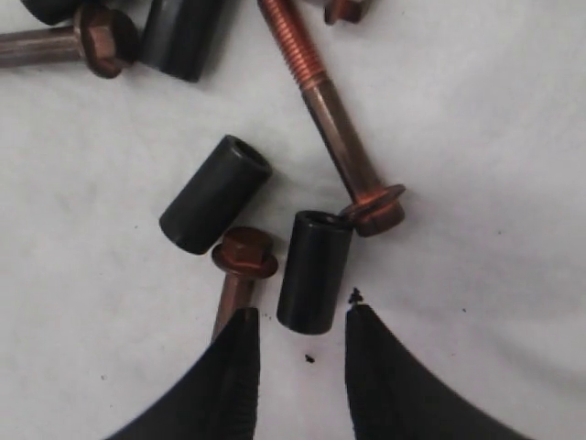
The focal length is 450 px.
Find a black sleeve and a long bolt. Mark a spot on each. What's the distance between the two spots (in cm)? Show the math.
Black sleeve: at (313, 266), depth ≈ 12.9 cm
Long bolt: at (330, 114), depth ≈ 12.5 cm
Gap across the image ≈ 4.3 cm
Depth gap = 12.9 - 12.5 = 0.4 cm
Distance = sqrt(gap across the image^2 + depth gap^2) = sqrt(4.3^2 + 0.4^2) = 4.3 cm
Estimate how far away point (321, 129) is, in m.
0.127
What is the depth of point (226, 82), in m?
0.137
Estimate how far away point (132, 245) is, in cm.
15.1
